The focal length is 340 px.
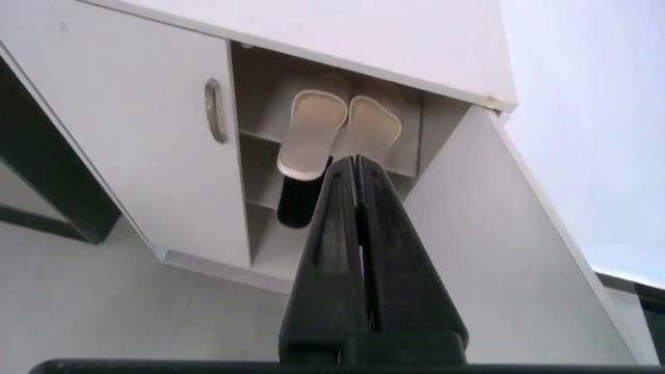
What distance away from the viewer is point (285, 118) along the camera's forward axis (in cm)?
55.2

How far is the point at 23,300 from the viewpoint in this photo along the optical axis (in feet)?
3.11

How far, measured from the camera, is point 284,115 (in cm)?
55.3

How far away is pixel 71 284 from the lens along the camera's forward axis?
0.98 m

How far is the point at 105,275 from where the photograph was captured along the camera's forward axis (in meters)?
1.00

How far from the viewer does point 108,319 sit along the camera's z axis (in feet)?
3.09

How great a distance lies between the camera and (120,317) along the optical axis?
3.111 ft

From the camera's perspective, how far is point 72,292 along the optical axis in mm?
970
